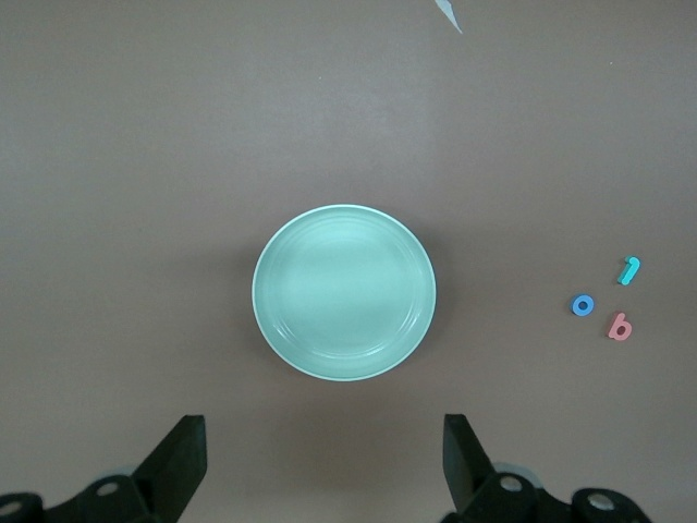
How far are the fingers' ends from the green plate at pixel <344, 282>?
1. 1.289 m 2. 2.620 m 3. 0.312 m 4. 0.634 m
3. 0.312 m
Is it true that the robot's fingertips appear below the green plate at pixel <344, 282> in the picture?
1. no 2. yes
2. yes
